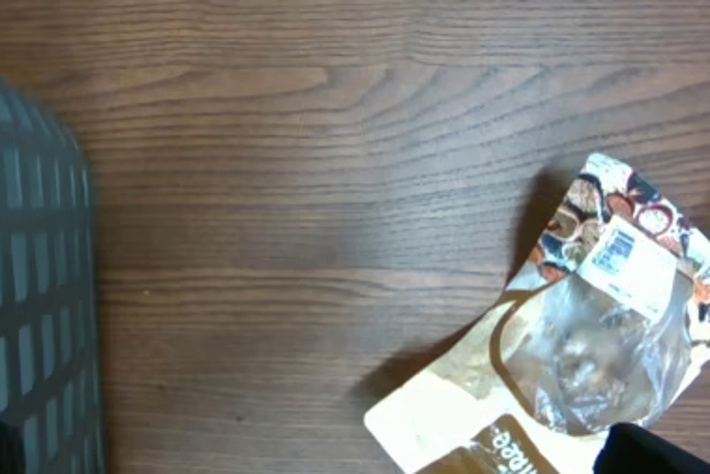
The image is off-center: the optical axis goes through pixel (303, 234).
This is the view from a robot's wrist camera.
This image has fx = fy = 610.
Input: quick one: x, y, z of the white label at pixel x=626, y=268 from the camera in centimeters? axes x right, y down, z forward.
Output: (17.1, 1.8, 31.9)
